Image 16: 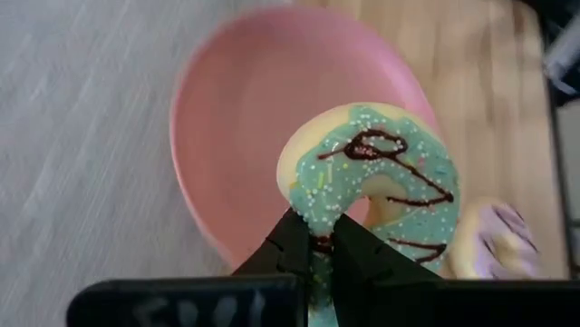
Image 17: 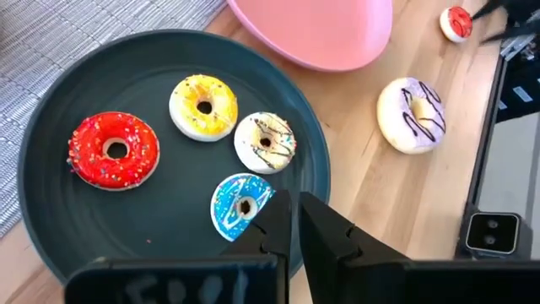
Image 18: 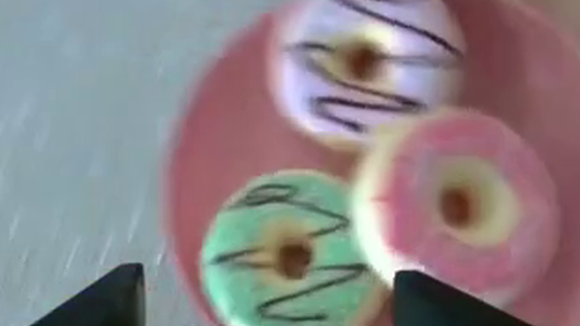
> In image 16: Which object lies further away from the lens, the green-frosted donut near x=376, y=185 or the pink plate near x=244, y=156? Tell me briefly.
The pink plate is the more distant one.
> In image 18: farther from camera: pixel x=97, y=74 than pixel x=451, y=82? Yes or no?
yes
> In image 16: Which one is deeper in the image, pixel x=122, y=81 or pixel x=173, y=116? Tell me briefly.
Pixel x=122, y=81 is the farther one.
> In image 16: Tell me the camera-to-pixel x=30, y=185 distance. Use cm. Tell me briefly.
Close to 15.5 cm.
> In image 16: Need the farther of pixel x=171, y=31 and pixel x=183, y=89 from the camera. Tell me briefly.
Pixel x=171, y=31 is more distant.
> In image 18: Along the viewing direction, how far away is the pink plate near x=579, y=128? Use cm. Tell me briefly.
Approximately 26.8 cm.
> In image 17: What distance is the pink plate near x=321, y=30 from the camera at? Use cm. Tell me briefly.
Somewhere near 27.7 cm.
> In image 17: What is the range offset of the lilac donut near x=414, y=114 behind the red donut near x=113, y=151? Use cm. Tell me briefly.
10.6 cm more distance.
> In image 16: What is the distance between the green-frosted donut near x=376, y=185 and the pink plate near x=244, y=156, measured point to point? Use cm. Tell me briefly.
Roughly 11.8 cm.
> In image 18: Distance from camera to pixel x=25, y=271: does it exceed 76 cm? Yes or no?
no
